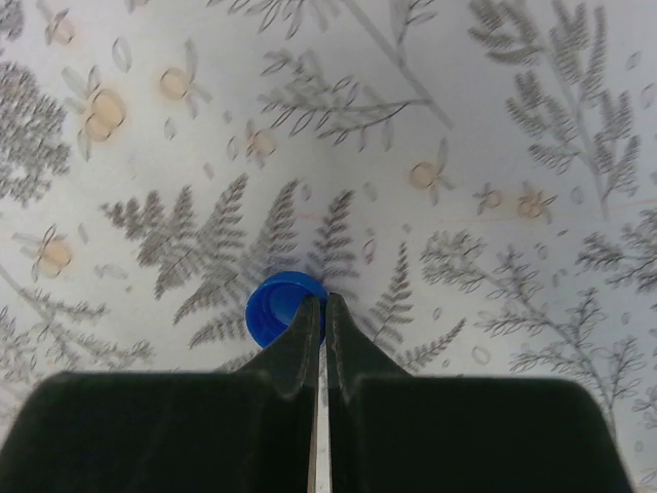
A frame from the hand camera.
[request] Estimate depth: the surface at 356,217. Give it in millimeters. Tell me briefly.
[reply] The camera sees the surface at 356,217 at a depth of 147 millimeters.
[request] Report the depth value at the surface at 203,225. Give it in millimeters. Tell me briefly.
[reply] From where the picture was taken, the surface at 203,225 is about 148 millimeters away.
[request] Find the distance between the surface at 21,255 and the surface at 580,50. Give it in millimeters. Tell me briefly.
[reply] Between the surface at 21,255 and the surface at 580,50, the distance is 209 millimeters.
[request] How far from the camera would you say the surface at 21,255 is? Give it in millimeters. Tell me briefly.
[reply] Looking through the camera, the surface at 21,255 is about 152 millimeters away.
